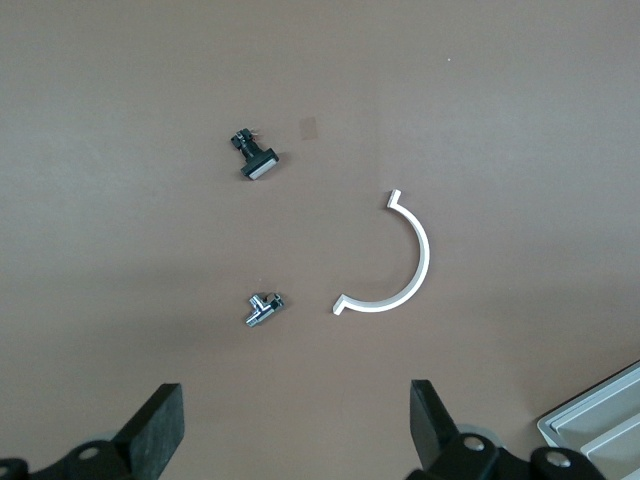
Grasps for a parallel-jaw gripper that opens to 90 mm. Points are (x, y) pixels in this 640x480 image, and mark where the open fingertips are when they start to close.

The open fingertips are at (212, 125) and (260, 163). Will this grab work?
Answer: No

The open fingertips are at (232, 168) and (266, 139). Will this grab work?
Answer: Yes

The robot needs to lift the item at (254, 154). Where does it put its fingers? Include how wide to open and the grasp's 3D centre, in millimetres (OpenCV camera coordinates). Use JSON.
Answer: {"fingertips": [[228, 135], [277, 171]], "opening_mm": 83, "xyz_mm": [-96, -125, 531]}

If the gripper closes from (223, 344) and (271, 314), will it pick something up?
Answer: No

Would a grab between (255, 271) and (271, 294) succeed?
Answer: No

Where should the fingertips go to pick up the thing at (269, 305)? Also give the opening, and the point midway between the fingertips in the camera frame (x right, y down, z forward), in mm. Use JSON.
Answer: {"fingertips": [[261, 335], [269, 283]], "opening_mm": 78, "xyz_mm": [-83, 93, 557]}

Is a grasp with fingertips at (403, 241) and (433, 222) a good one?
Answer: Yes

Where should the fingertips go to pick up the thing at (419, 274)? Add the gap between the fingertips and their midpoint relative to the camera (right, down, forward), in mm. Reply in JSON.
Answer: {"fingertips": [[406, 272], [426, 282]], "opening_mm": 34, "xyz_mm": [134, 48, 557]}

